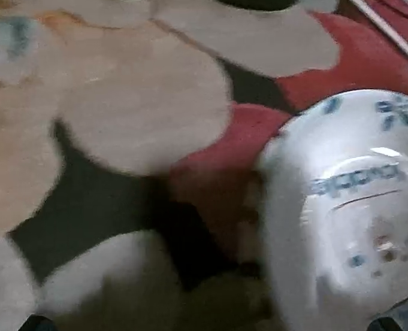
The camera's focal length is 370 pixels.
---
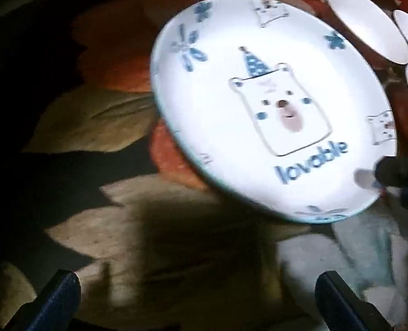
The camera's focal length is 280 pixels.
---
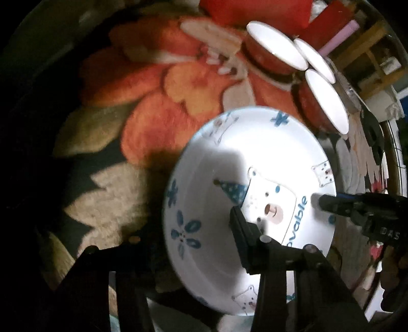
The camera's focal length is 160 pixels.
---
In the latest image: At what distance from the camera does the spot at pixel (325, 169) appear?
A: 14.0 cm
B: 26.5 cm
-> A
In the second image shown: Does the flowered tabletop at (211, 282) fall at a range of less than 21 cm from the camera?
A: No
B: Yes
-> B
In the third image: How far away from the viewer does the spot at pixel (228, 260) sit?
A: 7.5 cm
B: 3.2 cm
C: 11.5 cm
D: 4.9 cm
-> C
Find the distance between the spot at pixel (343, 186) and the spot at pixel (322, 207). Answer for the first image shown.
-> 1.9 cm.
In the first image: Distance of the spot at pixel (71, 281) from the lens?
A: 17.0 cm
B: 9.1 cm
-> A
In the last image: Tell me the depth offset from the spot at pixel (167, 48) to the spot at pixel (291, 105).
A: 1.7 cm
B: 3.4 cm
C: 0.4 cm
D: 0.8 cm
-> B
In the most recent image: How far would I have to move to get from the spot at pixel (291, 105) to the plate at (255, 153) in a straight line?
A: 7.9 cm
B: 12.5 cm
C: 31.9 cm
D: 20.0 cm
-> B
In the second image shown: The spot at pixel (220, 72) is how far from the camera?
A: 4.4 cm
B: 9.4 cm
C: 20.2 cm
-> C
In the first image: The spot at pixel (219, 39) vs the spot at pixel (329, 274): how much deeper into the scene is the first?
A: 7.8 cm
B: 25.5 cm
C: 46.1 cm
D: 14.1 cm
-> A
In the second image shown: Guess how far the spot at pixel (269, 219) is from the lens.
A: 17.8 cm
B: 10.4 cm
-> A
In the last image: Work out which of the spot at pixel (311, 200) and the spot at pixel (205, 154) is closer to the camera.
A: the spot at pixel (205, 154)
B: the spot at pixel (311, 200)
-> A
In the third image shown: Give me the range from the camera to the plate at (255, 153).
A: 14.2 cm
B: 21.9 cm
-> A
